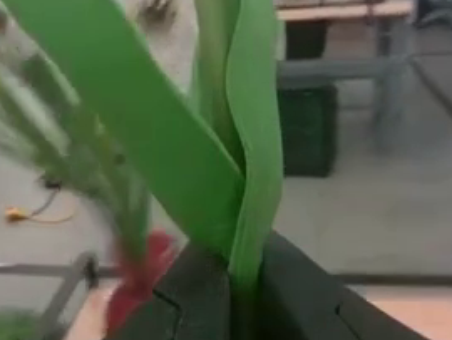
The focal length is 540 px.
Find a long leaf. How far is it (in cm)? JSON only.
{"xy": [66, 10], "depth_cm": 8.9}
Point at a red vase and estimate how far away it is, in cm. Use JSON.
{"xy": [139, 273], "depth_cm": 27.1}
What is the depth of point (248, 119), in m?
0.09
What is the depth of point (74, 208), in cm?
272.2
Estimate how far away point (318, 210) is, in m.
2.52
